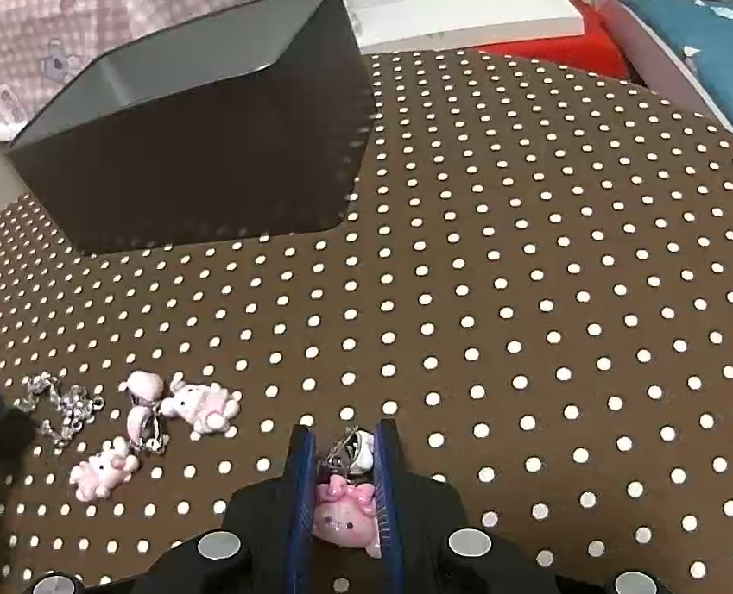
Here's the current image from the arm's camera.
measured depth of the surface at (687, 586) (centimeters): 9.1
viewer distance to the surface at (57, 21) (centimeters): 62.4
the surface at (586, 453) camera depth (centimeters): 12.1
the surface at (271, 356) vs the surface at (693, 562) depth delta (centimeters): 7.4
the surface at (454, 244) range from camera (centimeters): 17.9
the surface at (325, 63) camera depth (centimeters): 18.9
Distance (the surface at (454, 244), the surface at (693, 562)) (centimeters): 12.3
